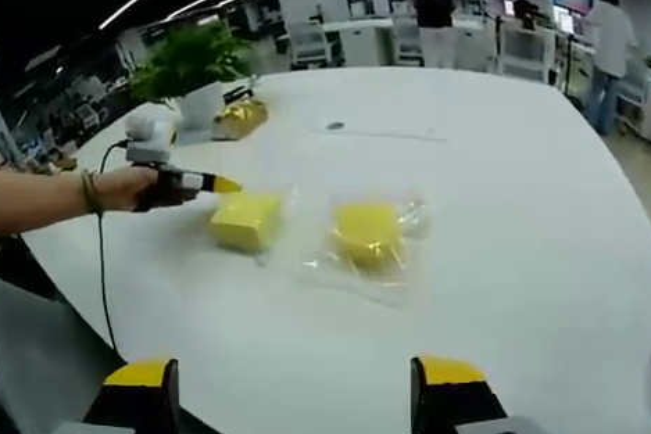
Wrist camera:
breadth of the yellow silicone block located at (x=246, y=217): 9 cm
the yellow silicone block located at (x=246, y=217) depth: 39 cm
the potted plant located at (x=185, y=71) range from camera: 68 cm
